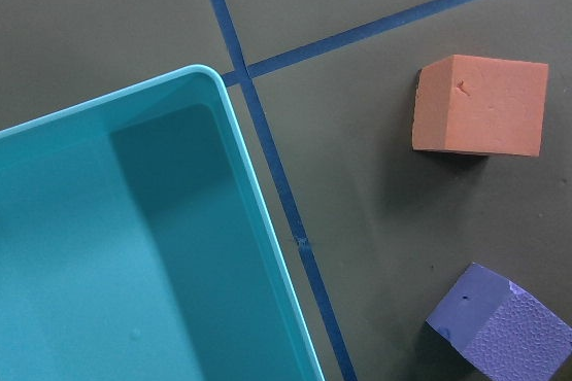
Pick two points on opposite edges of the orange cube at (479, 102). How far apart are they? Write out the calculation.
True size ≈ 6.0 cm
Edges: (474, 153), (484, 58)
Size in pixels = √((484 - 474)² + (153 - 58)²) = 96 px
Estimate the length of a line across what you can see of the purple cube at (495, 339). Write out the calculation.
True size ≈ 6.0 cm
Edges: (473, 366), (532, 295)
Size in pixels = √((532 - 473)² + (366 - 295)²) = 92 px
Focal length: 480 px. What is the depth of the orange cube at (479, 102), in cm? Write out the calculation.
Distance from the camera = focal length · true size / size in pixels = 480 · 6.0 / 96 = 30.0 cm
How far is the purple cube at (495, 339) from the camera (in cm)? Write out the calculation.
Distance from the camera = focal length · true size / size in pixels = 480 · 6.0 / 92 = 31.3 cm
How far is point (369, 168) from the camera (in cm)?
36.3
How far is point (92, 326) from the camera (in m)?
0.36
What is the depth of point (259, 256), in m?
0.36
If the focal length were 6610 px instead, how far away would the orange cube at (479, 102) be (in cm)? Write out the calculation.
Distance from the camera = focal length · true size / size in pixels = 6610 · 6.0 / 96 = 413.1 cm
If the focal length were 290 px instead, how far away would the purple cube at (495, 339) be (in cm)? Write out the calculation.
Distance from the camera = focal length · true size / size in pixels = 290 · 6.0 / 92 = 18.9 cm
